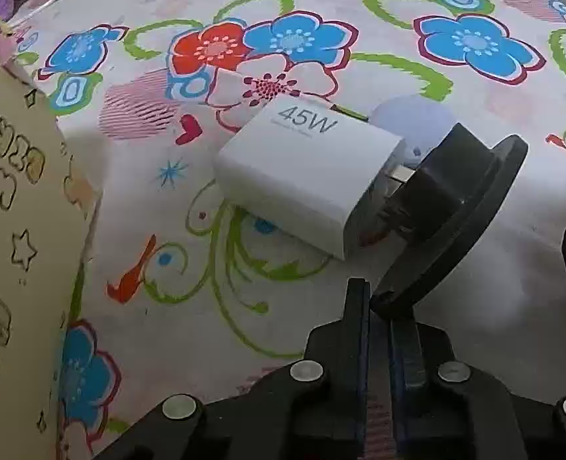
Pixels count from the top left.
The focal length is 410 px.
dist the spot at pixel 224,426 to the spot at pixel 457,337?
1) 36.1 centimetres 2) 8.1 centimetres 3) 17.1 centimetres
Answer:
2
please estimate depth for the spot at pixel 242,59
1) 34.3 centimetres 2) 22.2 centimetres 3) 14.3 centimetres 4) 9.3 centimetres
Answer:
2
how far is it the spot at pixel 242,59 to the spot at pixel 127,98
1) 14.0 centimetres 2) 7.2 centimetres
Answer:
2
